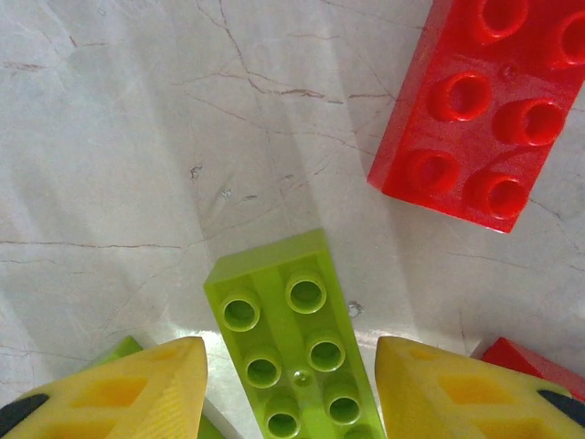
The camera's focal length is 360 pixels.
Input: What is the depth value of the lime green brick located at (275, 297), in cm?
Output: About 8.6cm.
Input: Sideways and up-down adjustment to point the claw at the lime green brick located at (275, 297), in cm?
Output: 0.4cm to the left, then 1.8cm up.
